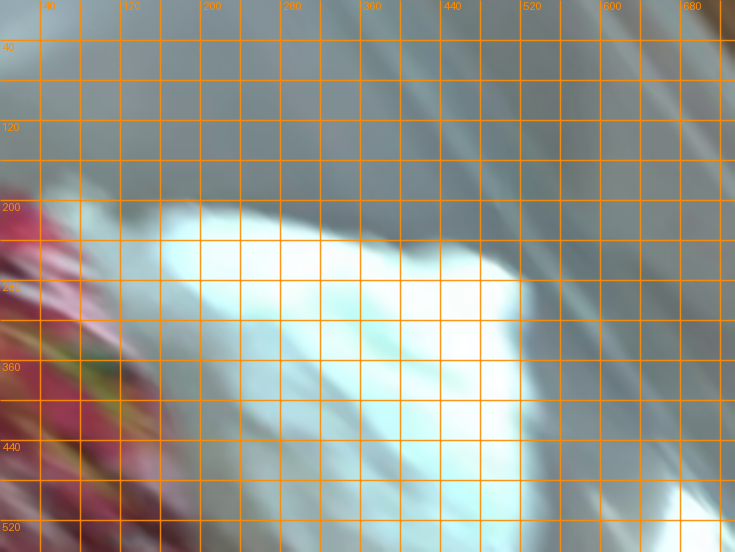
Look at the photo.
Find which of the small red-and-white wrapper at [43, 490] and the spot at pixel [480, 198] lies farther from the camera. The spot at pixel [480, 198]
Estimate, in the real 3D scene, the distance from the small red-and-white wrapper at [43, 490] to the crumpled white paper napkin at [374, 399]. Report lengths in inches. 2.8 in
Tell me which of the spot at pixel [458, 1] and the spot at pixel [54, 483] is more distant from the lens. The spot at pixel [458, 1]
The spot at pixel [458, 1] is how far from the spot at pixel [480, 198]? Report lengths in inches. 2.0 in
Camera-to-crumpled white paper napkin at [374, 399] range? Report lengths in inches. 10.1 in
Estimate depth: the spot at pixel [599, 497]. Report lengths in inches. 11.3 in
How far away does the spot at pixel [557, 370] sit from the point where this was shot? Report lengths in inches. 11.6 in
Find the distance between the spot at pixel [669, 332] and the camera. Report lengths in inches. 11.4 in
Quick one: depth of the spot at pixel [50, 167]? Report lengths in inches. 11.5 in
